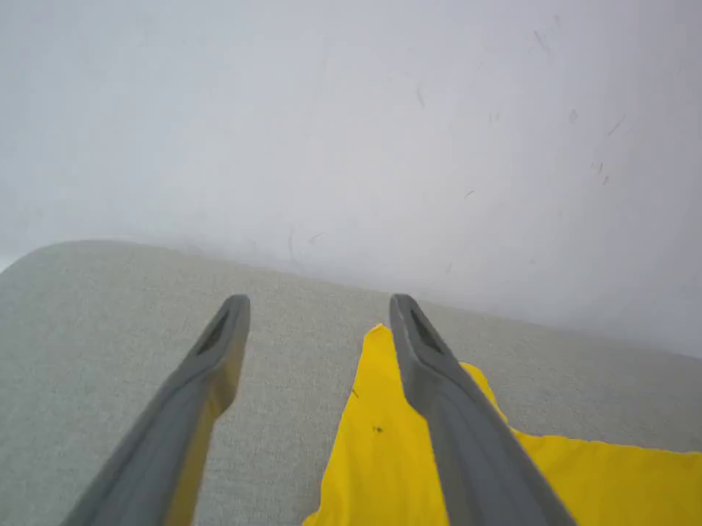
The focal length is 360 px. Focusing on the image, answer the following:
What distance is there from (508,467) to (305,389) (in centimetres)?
26.5

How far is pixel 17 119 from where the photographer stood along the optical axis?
1.479 feet

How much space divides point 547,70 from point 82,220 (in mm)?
686

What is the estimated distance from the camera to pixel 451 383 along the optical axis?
75 mm

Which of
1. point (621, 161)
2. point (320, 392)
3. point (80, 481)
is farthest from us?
point (621, 161)

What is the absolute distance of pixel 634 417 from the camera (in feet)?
1.28

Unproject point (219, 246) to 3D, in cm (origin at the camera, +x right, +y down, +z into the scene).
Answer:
(-21.1, -2.6, 57.5)

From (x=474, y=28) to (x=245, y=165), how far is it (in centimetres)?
32.7

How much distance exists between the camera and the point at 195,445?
6.5 cm

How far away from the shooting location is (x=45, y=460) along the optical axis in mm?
216

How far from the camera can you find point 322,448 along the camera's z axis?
0.873 ft

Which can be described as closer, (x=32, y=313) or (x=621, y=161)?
(x=32, y=313)

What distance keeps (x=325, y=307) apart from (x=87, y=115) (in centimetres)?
40.5

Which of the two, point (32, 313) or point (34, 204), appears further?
point (34, 204)

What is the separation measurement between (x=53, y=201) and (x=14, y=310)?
0.30m

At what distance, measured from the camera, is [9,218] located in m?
0.54

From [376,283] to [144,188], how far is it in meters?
0.39

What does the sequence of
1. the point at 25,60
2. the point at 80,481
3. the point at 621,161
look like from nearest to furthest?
1. the point at 80,481
2. the point at 25,60
3. the point at 621,161

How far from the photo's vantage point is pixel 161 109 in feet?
1.47

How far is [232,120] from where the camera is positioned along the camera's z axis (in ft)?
1.51

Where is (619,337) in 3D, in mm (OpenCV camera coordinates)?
(509, 141, 706)

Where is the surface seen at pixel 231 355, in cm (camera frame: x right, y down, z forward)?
(-2.8, 2.2, 8.4)

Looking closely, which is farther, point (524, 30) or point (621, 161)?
point (621, 161)
